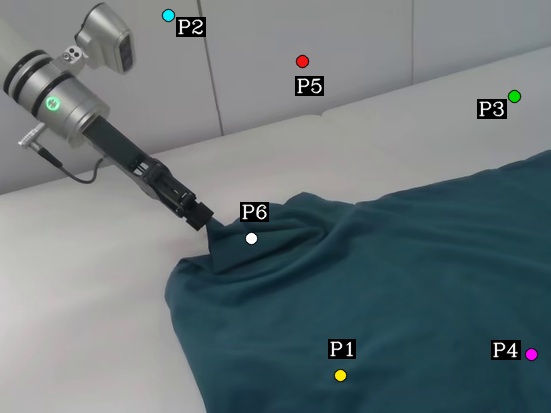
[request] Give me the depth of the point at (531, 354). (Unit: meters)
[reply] 0.378 meters
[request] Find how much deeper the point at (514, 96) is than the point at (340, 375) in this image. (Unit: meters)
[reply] 0.478 meters
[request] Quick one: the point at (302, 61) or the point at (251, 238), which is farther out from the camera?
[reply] the point at (302, 61)
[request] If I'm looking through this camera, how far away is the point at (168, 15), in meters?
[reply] 0.757 meters
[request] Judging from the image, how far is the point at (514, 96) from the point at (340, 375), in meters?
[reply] 0.661 meters
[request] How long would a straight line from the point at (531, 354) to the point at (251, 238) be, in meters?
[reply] 0.276 meters
